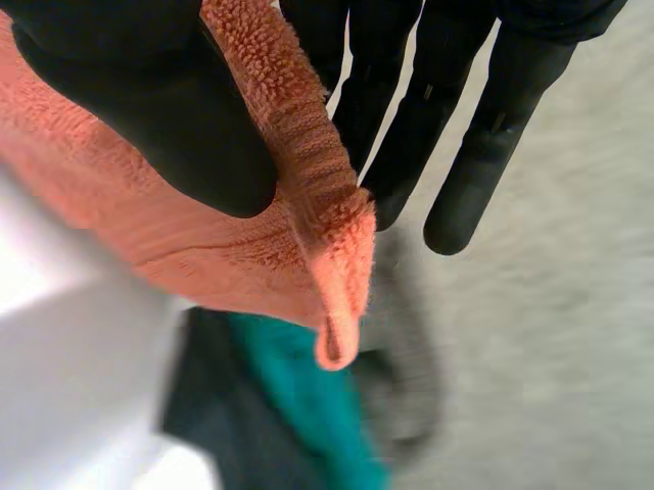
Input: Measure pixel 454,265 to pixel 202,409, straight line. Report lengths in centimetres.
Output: About 46.7 cm.
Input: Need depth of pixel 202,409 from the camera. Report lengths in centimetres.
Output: About 25.7 cm.
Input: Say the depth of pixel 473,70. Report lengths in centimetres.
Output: About 55.4 cm.
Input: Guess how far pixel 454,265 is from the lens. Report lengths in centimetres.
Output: About 62.4 cm.
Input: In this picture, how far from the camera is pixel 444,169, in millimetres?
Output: About 596 mm.
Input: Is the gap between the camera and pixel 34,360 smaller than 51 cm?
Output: Yep.
